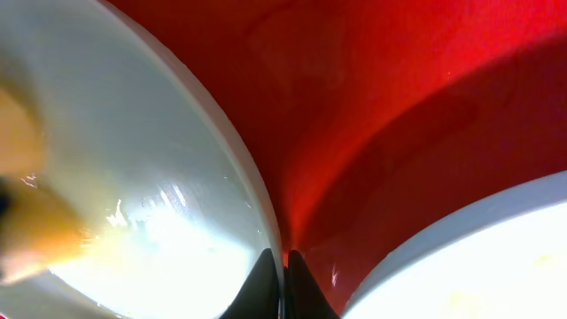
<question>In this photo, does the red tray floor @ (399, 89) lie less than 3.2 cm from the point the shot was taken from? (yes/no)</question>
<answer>no</answer>
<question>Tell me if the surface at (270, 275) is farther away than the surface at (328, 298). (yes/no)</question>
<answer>no</answer>
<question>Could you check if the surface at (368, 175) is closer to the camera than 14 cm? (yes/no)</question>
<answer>yes</answer>
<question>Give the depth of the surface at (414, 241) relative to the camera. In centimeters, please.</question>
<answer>8.7</answer>
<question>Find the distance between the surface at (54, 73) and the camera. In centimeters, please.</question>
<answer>9.2</answer>
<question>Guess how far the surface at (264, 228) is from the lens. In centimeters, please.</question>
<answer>9.5</answer>
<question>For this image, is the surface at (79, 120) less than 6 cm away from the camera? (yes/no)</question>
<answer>no</answer>
